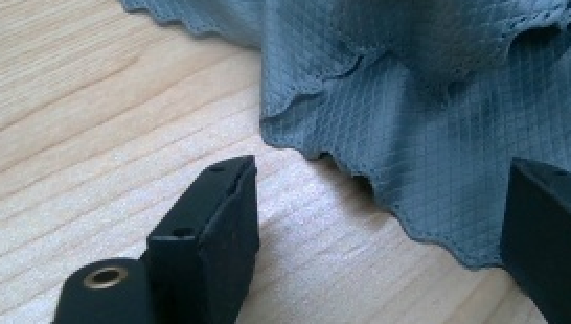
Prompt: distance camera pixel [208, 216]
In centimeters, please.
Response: 7.2 cm.

